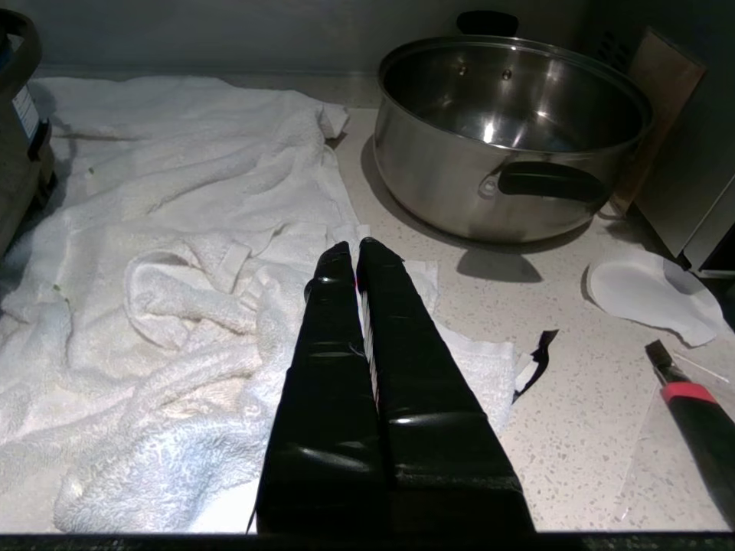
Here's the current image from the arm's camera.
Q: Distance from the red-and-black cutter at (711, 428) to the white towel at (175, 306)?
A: 39.4 cm
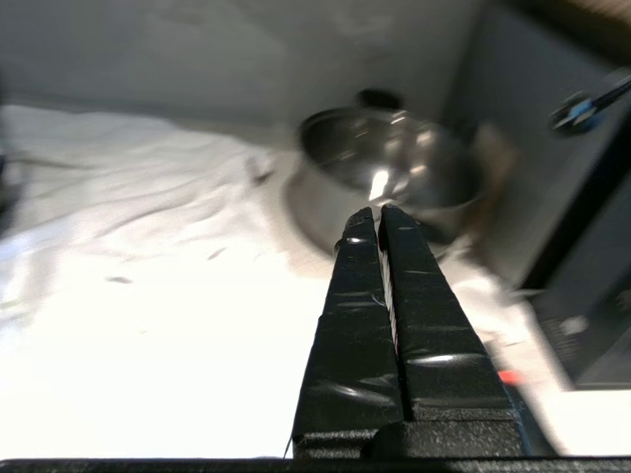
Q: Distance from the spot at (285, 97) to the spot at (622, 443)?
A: 64.7 cm
